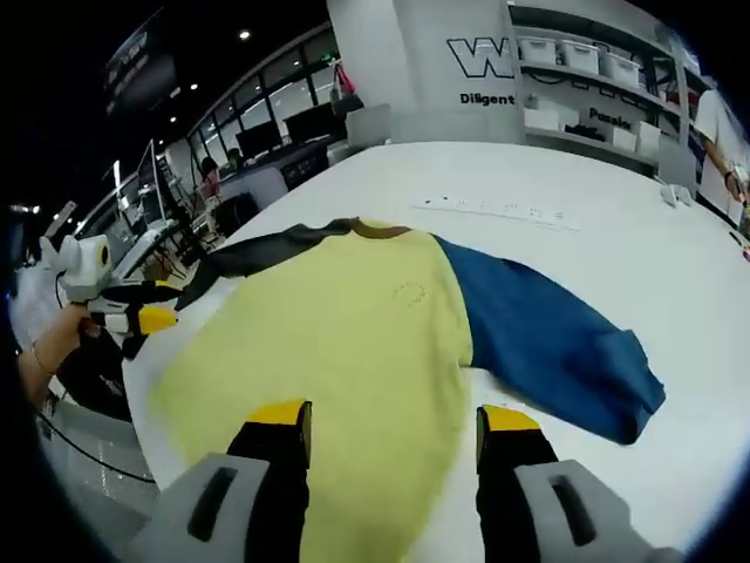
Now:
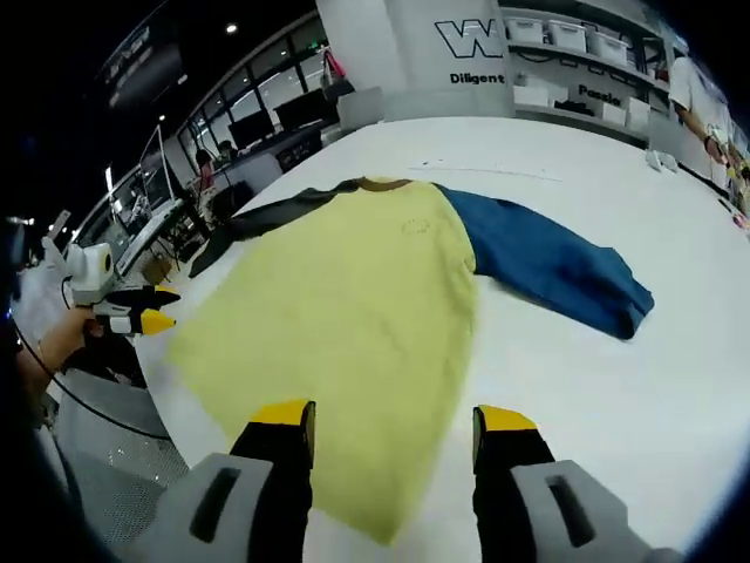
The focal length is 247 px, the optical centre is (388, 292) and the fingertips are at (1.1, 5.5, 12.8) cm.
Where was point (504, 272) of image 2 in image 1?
[504, 366]
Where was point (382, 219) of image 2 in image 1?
[373, 278]
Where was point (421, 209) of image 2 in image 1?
[417, 269]
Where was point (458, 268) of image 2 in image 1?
[451, 365]
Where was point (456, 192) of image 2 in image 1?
[458, 249]
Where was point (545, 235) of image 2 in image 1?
[556, 313]
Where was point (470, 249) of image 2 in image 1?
[467, 333]
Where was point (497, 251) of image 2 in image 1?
[498, 336]
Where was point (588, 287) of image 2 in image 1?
[596, 385]
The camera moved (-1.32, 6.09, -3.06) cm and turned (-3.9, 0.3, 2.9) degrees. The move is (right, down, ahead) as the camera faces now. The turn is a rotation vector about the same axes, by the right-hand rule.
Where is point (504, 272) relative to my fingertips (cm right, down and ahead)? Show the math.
In image 1: (504, 366)
Lens distortion: too large to triangulate
Estimated depth ≈ 20.6 cm
Right of the camera ≈ 10.5 cm
Down from the camera ≈ -1.8 cm
From the fingertips = (right, down, depth) - fingertips = (10.5, -1.8, 20.6) - (1.1, 5.5, 12.8) = (9.4, -7.3, 7.8) cm
Between the fingers? no
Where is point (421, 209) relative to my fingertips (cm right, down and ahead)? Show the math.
In image 1: (417, 269)
Lens distortion: too large to triangulate
Estimated depth ≈ 30.6 cm
Right of the camera ≈ 4.3 cm
Down from the camera ≈ -10.8 cm
From the fingertips = (right, down, depth) - fingertips = (4.3, -10.8, 30.6) - (1.1, 5.5, 12.8) = (3.2, -16.3, 17.8) cm
Between the fingers? no
